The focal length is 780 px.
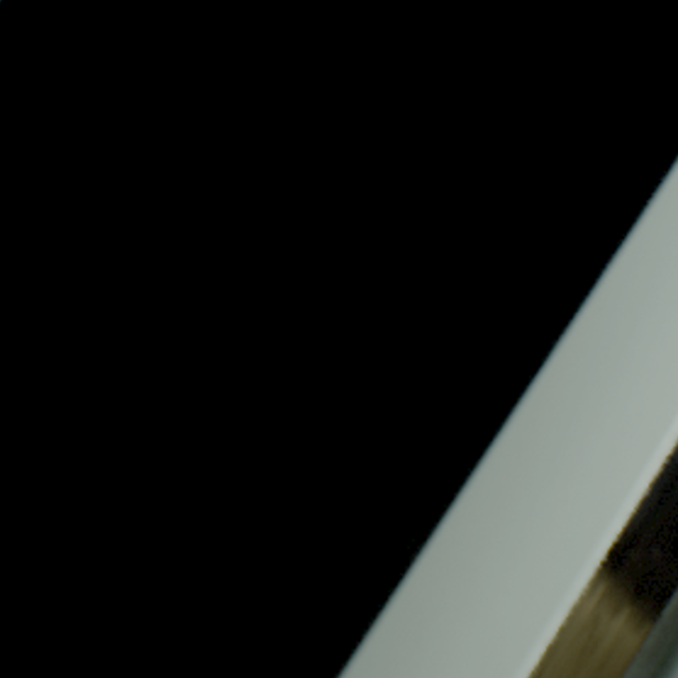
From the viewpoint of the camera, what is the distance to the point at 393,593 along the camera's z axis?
1.55 ft

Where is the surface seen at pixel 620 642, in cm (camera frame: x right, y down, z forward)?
(20, 21, 65)

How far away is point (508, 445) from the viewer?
0.46 meters

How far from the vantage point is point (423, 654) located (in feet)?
1.51

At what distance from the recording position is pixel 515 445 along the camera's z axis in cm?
46

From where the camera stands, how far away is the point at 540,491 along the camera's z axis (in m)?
0.46

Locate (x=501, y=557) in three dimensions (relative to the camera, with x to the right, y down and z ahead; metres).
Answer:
(0.08, 0.11, 0.46)

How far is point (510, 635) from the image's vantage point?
0.45 meters

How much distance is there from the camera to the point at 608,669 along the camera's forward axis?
0.64 m

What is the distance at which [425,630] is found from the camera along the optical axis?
46cm

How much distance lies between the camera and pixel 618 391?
45 cm
